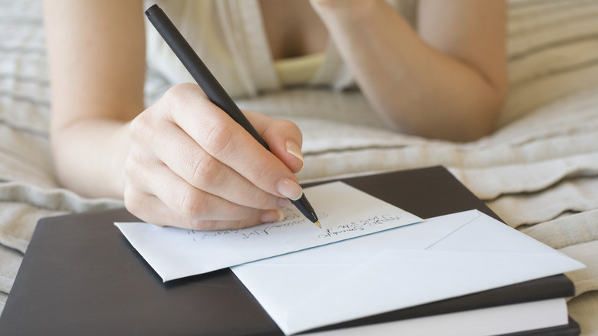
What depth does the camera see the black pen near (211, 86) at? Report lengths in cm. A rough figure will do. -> Looks like 43 cm.
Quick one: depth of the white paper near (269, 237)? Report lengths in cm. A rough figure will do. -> Maybe 44 cm.
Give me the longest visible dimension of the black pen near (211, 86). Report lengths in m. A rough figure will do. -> That's around 0.14 m.
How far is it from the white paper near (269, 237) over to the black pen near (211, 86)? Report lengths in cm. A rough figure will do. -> They're about 8 cm apart.
